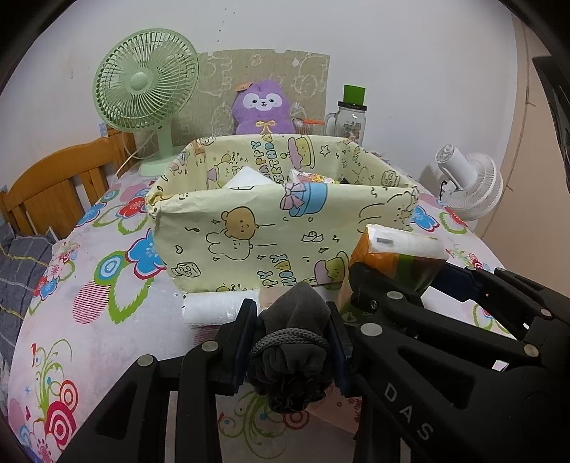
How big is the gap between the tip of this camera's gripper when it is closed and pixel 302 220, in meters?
0.05

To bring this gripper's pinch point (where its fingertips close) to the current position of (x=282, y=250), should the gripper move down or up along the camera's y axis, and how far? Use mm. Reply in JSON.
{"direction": "up", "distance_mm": 34}

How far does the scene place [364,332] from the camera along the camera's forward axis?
2.49 inches

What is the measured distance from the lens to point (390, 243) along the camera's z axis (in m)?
0.11

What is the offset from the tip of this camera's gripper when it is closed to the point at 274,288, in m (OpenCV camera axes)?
(-0.010, -0.002, 0.049)

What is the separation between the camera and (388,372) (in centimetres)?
4.6

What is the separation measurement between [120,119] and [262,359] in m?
0.46

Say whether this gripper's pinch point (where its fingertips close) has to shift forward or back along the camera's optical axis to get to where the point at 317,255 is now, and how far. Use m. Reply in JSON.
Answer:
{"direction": "forward", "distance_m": 0.032}

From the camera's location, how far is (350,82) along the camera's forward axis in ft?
1.59

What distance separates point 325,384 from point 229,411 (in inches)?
3.05

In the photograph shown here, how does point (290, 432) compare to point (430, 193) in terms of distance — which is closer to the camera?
point (290, 432)

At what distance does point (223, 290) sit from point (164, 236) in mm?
68

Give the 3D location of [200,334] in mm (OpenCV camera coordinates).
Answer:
(-68, 67, 154)

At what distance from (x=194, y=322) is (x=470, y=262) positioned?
1.103 feet

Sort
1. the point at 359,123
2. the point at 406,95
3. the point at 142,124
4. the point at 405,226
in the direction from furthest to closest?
the point at 406,95 > the point at 359,123 > the point at 142,124 > the point at 405,226

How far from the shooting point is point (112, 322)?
0.481 feet

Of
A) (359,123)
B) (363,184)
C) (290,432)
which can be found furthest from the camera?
(359,123)

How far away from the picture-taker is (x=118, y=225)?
0.26 m

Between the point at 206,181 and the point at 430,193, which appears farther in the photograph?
the point at 430,193

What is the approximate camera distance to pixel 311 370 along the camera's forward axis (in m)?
0.08

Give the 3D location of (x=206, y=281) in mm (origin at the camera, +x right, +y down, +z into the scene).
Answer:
(-62, 25, 161)

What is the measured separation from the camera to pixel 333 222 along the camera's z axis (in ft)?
0.47

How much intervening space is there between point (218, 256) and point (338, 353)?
10.4cm

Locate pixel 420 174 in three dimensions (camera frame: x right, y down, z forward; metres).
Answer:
(0.538, -0.301, 0.730)

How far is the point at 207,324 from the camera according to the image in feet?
0.48

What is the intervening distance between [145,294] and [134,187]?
303 millimetres
